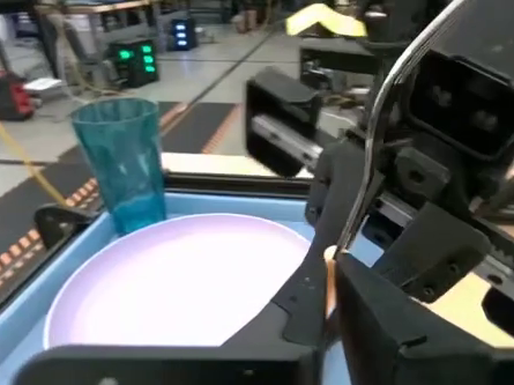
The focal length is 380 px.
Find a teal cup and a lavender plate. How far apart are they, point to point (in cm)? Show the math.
Teal cup: at (129, 162), depth ~ 39.9 cm
Lavender plate: at (187, 278), depth ~ 39.4 cm
Offset in the image plane ~ 13.8 cm
Depth offset = 39.9 - 39.4 = 0.5 cm
Straight-line distance = sqrt(offset in the image plane**2 + depth offset**2) = sqrt(13.8**2 + 0.5**2) = 13.8 cm
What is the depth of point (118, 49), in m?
3.843
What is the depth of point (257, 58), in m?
4.784
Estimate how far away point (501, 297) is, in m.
0.178
